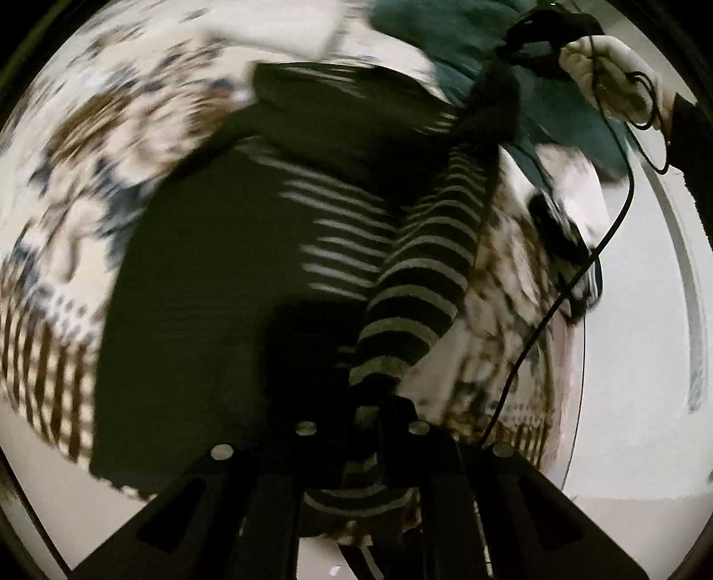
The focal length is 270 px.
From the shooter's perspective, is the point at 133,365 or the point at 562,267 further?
the point at 562,267

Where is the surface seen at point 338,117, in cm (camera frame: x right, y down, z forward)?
(-2.5, -25.3, 31.1)

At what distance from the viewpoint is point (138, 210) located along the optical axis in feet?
0.694

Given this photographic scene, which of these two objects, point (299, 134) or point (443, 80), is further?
point (443, 80)

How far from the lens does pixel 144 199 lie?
216 millimetres

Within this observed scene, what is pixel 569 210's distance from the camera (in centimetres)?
47.0

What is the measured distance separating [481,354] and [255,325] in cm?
28.9

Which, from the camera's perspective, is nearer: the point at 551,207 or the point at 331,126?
the point at 331,126

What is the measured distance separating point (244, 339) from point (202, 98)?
0.353m

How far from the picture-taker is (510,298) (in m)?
0.392

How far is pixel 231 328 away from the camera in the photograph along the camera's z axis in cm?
22.9

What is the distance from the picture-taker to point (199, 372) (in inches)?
8.31

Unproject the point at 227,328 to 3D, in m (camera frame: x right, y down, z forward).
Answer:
(-0.117, 0.023, 0.228)

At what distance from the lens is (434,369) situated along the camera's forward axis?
31.0cm

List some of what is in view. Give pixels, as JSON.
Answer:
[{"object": "thin black cable", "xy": [594, 254]}, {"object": "patterned tablecloth", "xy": [112, 134]}]

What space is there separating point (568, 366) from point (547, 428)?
0.616 ft

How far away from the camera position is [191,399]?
20.3 cm

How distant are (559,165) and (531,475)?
2.365 ft
